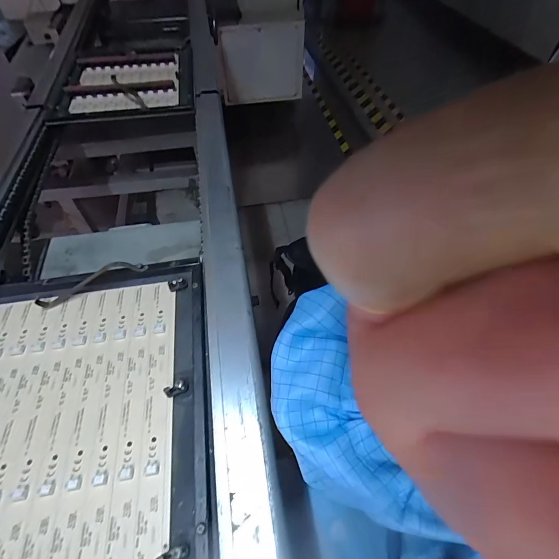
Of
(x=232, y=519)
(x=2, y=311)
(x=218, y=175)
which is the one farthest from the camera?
(x=218, y=175)

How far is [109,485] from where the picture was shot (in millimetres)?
260

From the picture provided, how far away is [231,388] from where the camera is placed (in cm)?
30.0

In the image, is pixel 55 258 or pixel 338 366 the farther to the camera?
pixel 55 258

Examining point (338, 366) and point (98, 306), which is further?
point (98, 306)

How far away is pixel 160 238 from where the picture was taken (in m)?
0.583

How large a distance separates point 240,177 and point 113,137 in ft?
2.907

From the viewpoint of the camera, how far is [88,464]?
0.270m

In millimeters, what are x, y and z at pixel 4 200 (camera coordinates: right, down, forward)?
(-399, -115, 477)

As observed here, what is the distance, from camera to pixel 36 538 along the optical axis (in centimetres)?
24.1

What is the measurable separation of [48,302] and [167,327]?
5.61 inches

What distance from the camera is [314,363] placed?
5.10 inches

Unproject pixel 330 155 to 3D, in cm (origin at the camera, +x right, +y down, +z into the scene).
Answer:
(26.2, -63.8, 169.3)

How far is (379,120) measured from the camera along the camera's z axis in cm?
177.4

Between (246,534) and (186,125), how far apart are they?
2.269ft

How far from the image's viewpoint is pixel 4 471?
0.268 m

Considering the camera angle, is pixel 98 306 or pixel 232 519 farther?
pixel 98 306

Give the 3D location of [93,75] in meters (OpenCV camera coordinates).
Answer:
(-0.398, -0.438, 0.703)

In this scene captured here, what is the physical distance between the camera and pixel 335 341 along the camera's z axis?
13.3 centimetres

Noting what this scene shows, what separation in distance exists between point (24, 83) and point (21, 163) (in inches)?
15.90

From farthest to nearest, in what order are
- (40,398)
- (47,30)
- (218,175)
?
(47,30) → (218,175) → (40,398)

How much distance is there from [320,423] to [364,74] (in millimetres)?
2228

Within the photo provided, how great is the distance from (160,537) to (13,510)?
0.118 meters
